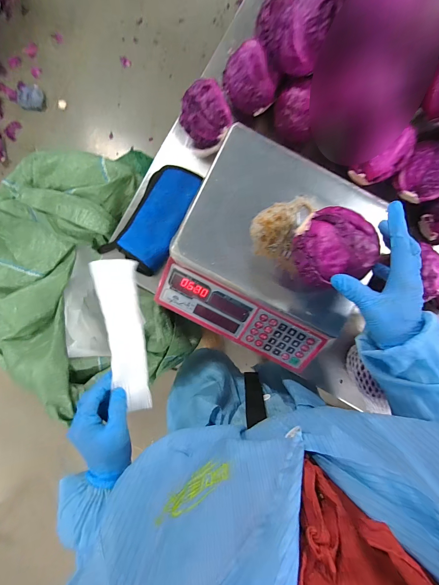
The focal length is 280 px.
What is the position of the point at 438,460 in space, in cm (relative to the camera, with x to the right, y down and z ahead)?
(17.9, 13.8, 21.9)

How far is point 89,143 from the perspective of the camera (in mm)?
1280

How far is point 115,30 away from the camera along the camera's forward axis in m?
1.238

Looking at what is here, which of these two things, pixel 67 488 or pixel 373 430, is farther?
pixel 67 488

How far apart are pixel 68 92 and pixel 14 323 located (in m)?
1.169

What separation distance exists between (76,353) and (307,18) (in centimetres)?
84.2

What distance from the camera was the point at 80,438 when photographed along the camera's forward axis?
0.330 m

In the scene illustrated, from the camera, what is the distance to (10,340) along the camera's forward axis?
620 millimetres

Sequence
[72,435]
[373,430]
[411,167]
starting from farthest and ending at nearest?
[411,167] > [72,435] > [373,430]

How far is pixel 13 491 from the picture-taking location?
1.402 meters

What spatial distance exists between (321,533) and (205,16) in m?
1.683

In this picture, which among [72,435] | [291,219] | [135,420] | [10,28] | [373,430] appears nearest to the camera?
[373,430]

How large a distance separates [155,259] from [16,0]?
1575 millimetres

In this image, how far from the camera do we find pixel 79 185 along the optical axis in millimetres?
600

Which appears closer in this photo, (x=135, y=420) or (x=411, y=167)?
(x=411, y=167)

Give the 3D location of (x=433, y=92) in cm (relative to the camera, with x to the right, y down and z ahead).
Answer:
(31.9, -29.6, 42.5)

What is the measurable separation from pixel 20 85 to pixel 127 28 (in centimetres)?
52.9

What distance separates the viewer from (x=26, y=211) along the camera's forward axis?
0.610 metres

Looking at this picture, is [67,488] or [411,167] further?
[411,167]

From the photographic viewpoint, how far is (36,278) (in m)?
0.660

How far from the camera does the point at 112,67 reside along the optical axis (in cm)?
125.0

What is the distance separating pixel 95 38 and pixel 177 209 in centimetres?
126.6

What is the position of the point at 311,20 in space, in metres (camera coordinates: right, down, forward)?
(0.123, -0.363, 0.386)
